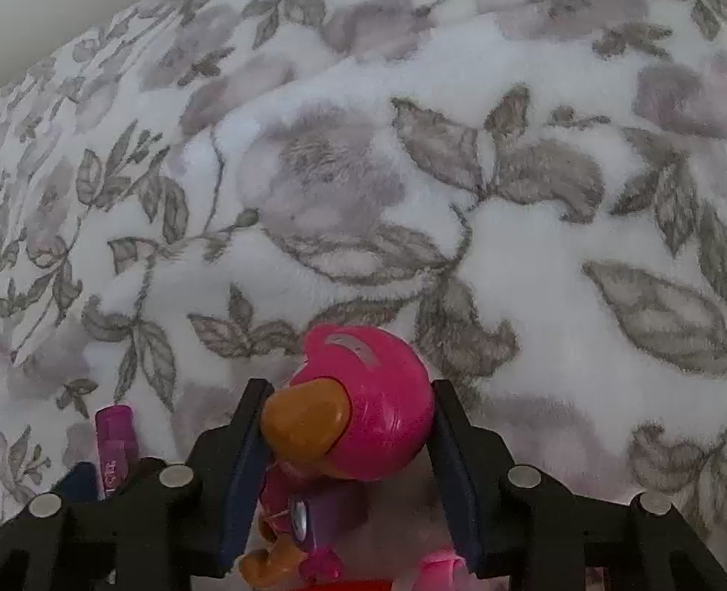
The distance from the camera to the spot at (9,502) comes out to 188 mm.
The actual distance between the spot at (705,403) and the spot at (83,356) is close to 244 mm.
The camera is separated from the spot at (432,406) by 105 mm.
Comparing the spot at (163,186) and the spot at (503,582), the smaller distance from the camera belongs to the spot at (503,582).
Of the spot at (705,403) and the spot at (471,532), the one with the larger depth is the spot at (705,403).
